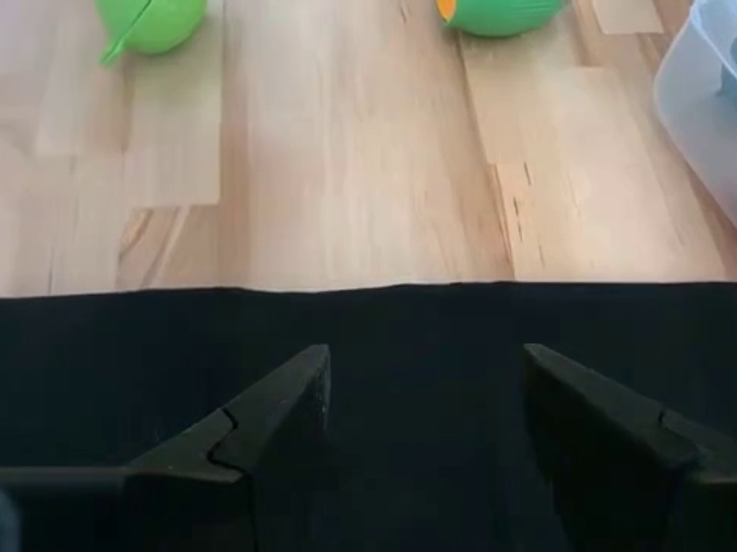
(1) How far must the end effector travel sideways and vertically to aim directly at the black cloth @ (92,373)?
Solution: left by 0.125 meters, down by 0.046 meters
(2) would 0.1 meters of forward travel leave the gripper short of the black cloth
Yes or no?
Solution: no
